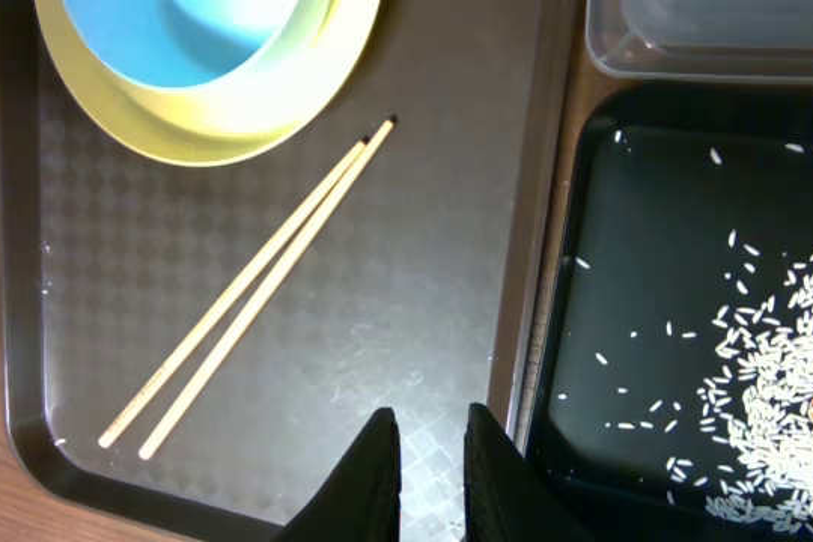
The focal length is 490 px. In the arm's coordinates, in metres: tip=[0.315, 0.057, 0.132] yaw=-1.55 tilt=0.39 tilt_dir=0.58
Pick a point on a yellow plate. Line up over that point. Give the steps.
Yellow plate: pixel (152, 136)
Going straight down, the gripper lands at: (487, 313)
Offset right in the image ~ -0.173 m
Offset up in the image ~ 0.087 m
Image right, in the arm's axes = (cos(yaw), sin(yaw)) = (cos(-1.55), sin(-1.55)) = (0.021, -1.000)
Image up, in the arm's axes = (-sin(yaw), cos(yaw)) = (1.000, 0.021)
Move = offset right * image right + offset up * image up = -0.173 * (0.021, -1.000) + 0.087 * (1.000, 0.021) = (0.083, 0.175) m
Target = tip + move = (0.315, 0.057) + (0.083, 0.175) = (0.398, 0.232) m
Distance to move = sqrt(0.083**2 + 0.175**2) = 0.194 m
Lined up before moving (within 0.02 m)? 0.194 >= 0.02, so no
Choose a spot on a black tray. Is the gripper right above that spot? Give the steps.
Black tray: pixel (133, 232)
Going straight down, the gripper lands at: (487, 313)
Offset right in the image ~ -0.198 m
Offset up in the image ~ 0.037 m
Image right, in the arm's axes = (cos(yaw), sin(yaw)) = (cos(-1.55), sin(-1.55)) = (0.021, -1.000)
Image up, in the arm's axes = (-sin(yaw), cos(yaw)) = (1.000, 0.021)
Move = offset right * image right + offset up * image up = -0.198 * (0.021, -1.000) + 0.037 * (1.000, 0.021) = (0.033, 0.199) m
Target = tip + move = (0.315, 0.057) + (0.033, 0.199) = (0.348, 0.256) m
Distance to move = sqrt(0.033**2 + 0.199**2) = 0.202 m
Lined up (within 0.02 m)? 0.202 >= 0.02, so no
